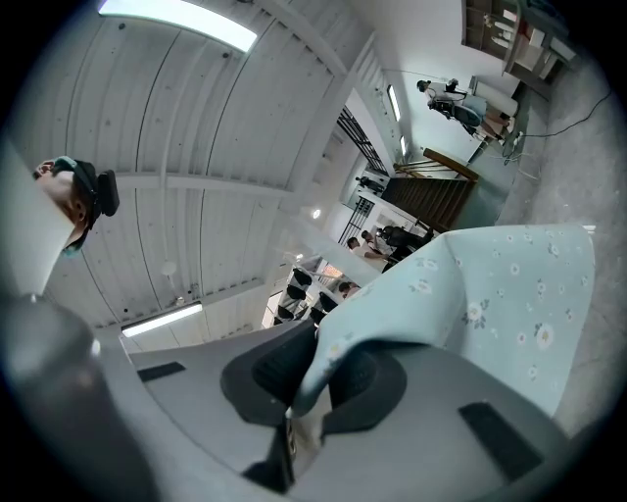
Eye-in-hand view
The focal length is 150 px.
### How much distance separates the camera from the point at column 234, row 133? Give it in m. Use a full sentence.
The z-distance from the camera to the point at column 234, row 133 is 1.250 meters.

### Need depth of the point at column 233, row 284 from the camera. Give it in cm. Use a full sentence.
Seen from the camera, the point at column 233, row 284 lies at a depth of 261.4 centimeters.

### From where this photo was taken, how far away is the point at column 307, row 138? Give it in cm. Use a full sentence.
The point at column 307, row 138 lies at roughly 189.4 centimeters from the camera.

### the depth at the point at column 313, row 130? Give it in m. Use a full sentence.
In this image, the depth of the point at column 313, row 130 is roughly 1.824 meters.

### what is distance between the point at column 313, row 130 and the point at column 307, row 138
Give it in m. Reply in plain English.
Straight-line distance, the point at column 313, row 130 to the point at column 307, row 138: 0.144 meters.

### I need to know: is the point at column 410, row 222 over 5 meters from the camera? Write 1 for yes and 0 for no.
0

